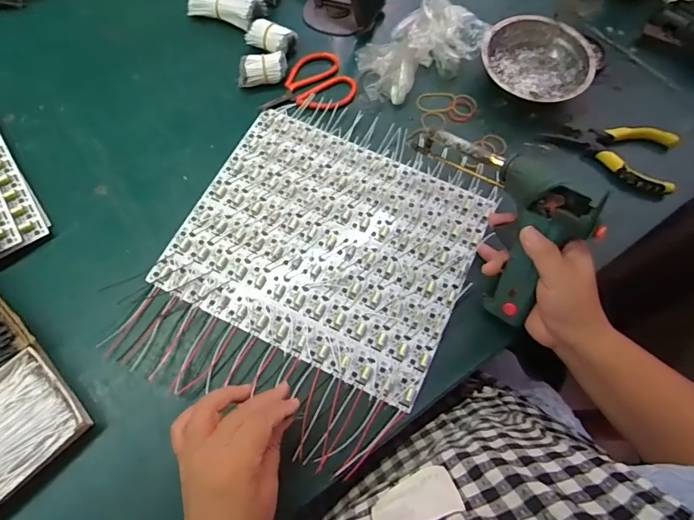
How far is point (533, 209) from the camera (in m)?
0.38
